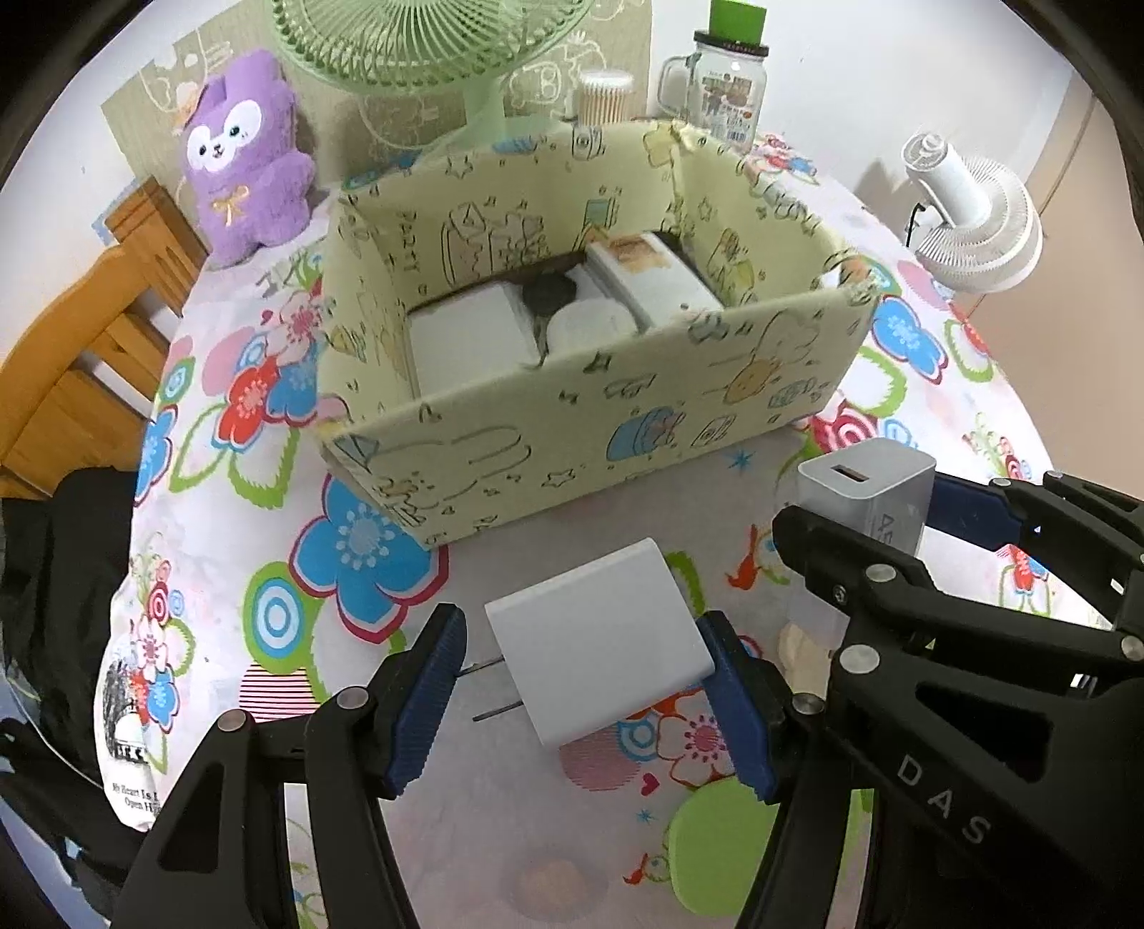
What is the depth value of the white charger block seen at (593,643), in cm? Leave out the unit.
9.7
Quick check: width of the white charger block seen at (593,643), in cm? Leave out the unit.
4.4
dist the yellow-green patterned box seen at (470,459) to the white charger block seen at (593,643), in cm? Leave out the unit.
6.4
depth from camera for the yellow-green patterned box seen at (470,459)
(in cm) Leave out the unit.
12.6
